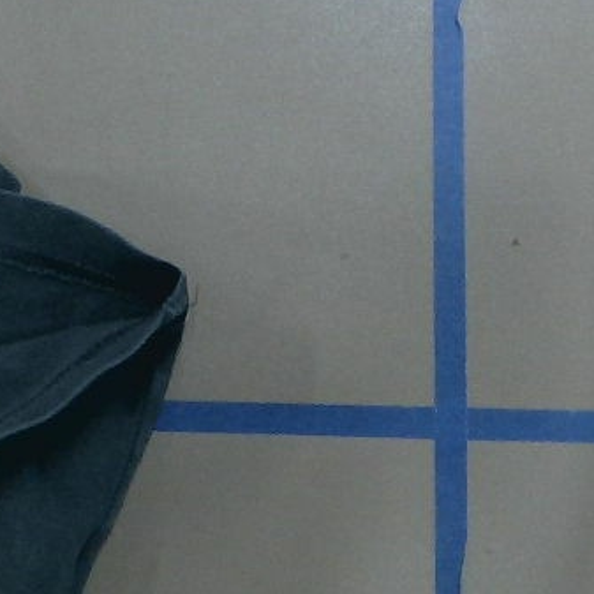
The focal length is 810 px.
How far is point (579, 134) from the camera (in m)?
0.264
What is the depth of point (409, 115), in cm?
26.8
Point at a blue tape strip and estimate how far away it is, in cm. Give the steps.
Location: (184, 416)
Edges: (161, 416), (434, 423)
Apparent span = √((434 − 161)² + (423 − 416)²) = 273 px
True span ≈ 8.6 cm
Distance from the camera = focal length × true span ÷ apparent span = 810 × 8.6 ÷ 273 = 25.5 cm
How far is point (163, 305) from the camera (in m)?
0.257
